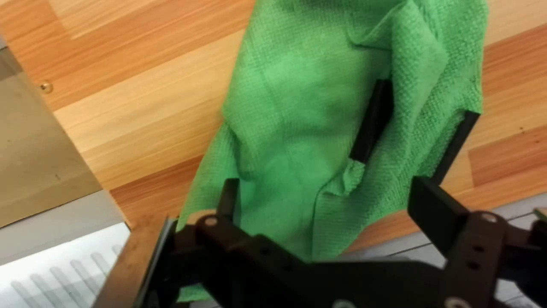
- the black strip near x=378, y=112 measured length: 4.9 centimetres
